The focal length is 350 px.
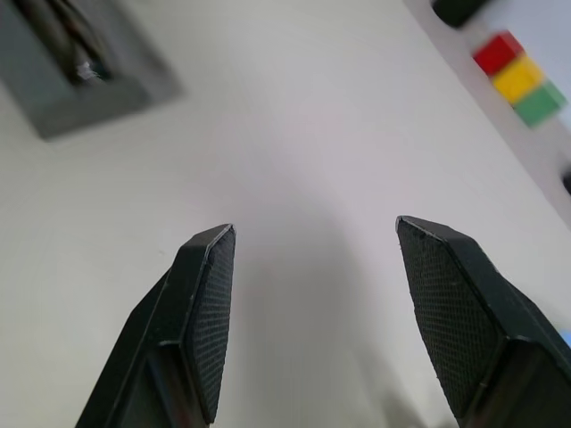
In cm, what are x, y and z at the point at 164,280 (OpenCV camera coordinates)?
(-2.4, 1.4, 7.1)

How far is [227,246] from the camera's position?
0.294 ft

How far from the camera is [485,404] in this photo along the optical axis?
2.47 inches

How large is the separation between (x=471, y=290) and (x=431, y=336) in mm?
22

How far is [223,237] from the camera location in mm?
85

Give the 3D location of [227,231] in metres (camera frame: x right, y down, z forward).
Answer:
(-0.014, 0.005, 0.093)

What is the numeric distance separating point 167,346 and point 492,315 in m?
0.055

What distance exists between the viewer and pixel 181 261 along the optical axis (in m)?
0.072

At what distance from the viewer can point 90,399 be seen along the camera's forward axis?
5.5 centimetres

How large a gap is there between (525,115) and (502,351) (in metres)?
0.539

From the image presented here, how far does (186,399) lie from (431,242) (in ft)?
0.198

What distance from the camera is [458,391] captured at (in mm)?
69

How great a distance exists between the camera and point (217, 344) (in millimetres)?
75

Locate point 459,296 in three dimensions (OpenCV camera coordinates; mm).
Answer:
(34, 16, 67)

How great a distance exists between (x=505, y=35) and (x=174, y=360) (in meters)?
0.591

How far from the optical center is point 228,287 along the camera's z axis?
0.289 ft

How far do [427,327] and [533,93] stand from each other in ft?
1.694

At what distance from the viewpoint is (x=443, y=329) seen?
7.4cm
